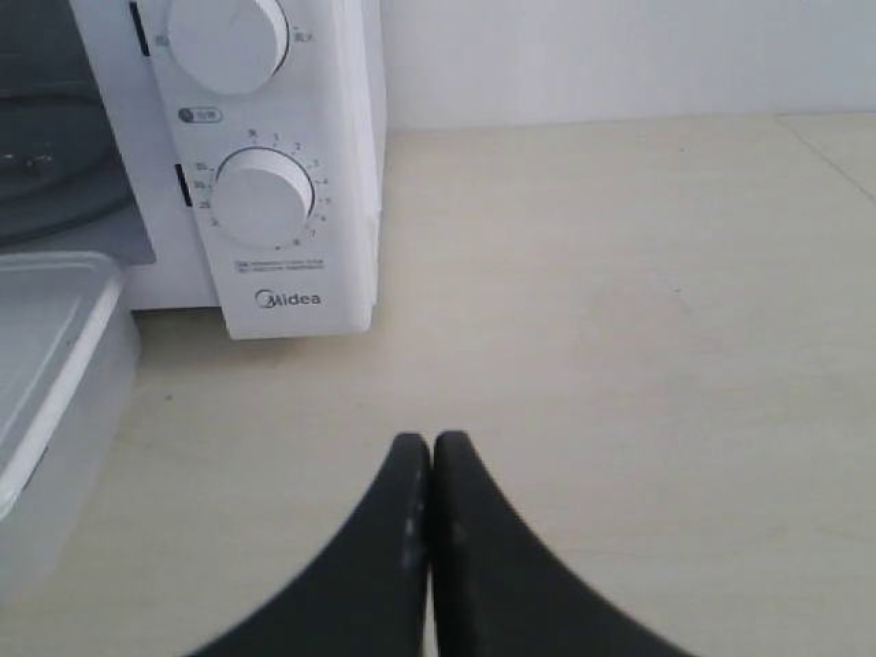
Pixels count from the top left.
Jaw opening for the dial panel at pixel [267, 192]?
4.6 cm
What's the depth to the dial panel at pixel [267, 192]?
31.4 cm
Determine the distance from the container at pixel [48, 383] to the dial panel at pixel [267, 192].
12.5 cm
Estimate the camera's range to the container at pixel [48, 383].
29.4 cm
